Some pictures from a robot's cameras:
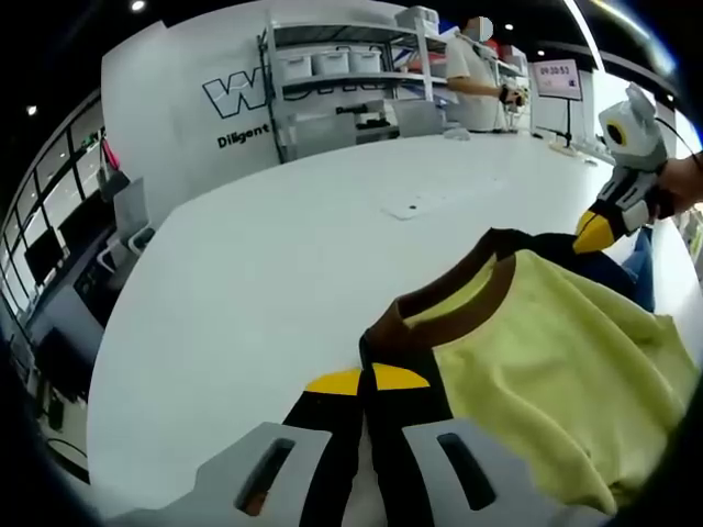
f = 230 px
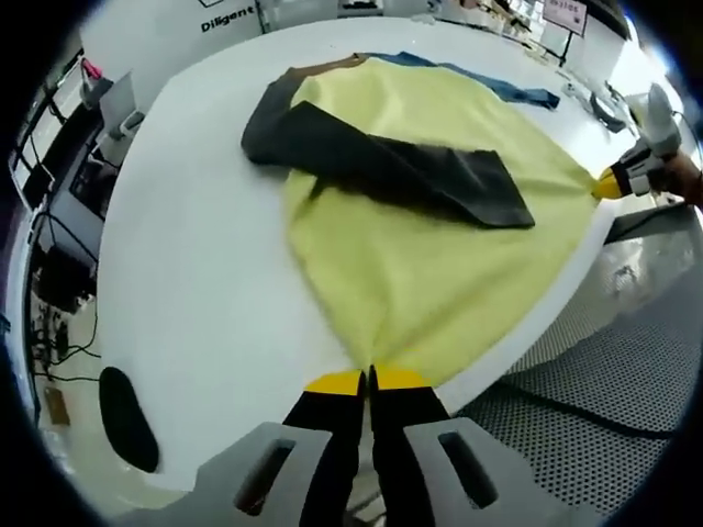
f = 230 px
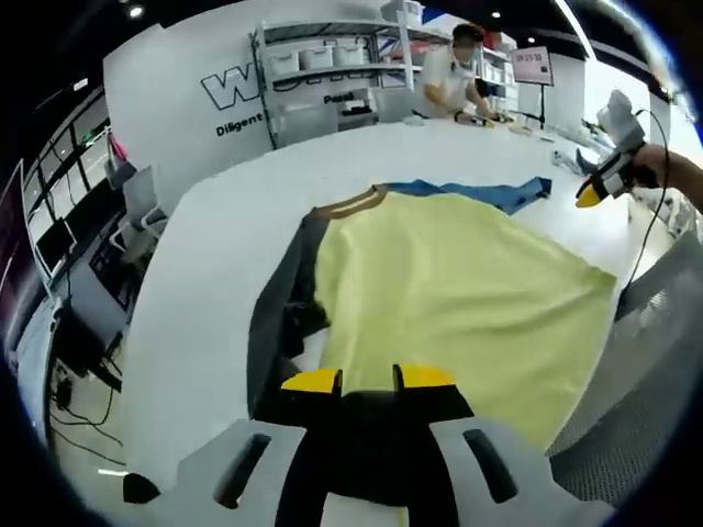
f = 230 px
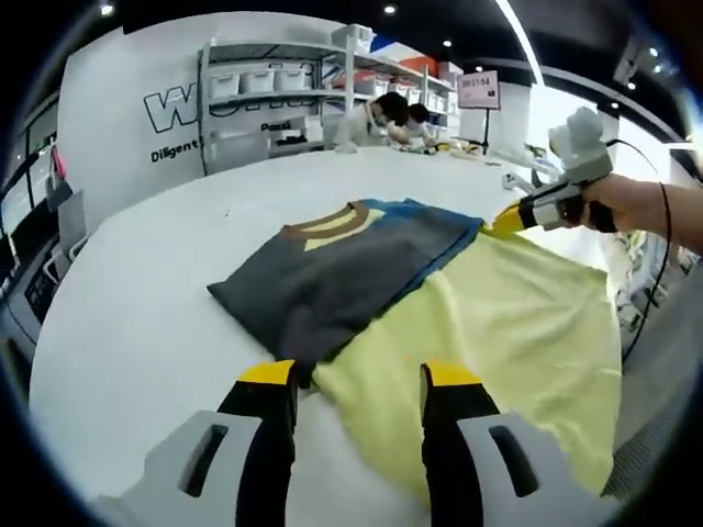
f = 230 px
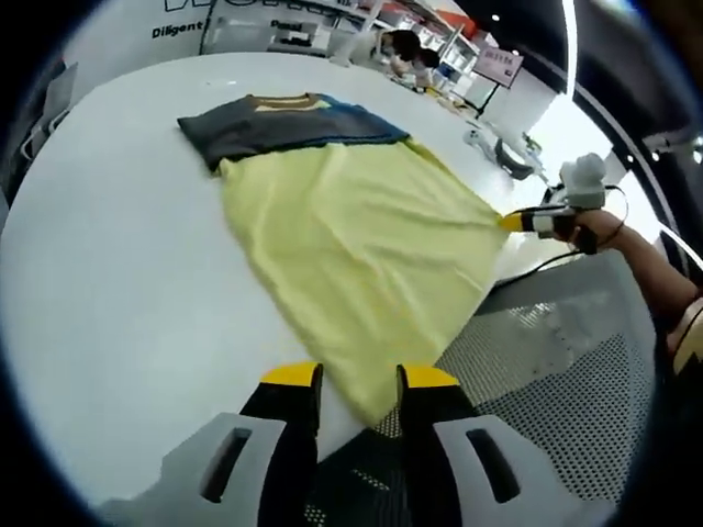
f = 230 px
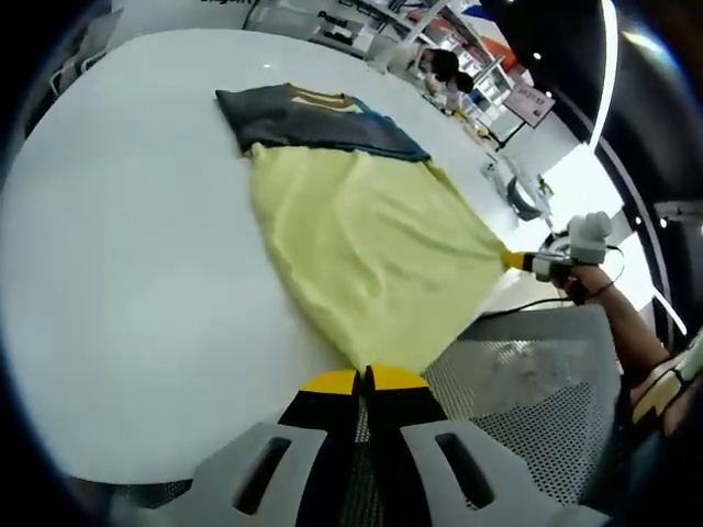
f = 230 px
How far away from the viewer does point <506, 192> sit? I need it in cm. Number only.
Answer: 64.8
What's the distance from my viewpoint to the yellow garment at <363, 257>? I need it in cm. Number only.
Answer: 19.8
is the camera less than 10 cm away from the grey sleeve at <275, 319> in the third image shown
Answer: No
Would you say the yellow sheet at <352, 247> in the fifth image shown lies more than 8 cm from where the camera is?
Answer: Yes
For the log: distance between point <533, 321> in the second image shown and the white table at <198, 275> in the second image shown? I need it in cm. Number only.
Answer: 24.8
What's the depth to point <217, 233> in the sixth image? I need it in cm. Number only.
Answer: 14.1
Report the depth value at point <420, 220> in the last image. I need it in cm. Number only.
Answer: 27.5
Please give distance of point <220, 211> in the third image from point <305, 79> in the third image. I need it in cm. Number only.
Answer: 251.2
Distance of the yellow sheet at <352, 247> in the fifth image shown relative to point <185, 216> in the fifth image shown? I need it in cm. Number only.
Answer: 13.7
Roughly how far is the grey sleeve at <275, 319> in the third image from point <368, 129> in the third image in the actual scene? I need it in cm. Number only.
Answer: 105.2
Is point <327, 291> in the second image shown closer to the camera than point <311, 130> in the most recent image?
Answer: Yes
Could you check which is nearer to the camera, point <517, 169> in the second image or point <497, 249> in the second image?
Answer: point <497, 249> in the second image
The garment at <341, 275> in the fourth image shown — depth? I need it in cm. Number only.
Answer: 21.2
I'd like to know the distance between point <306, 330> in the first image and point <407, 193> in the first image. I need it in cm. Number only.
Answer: 26.9
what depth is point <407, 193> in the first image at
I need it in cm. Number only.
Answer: 34.8
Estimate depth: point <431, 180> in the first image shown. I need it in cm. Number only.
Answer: 39.2
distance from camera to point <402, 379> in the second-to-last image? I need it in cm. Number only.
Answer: 9.4
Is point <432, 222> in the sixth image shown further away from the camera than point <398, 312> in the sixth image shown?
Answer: Yes
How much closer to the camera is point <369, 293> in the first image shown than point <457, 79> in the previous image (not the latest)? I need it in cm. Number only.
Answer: 302.8
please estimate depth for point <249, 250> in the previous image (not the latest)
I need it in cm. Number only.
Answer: 14.8
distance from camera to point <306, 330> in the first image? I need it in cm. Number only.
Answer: 16.4
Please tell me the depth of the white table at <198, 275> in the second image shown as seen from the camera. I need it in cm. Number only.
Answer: 14.8
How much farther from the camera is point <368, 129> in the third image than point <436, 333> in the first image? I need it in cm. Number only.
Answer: 84.7
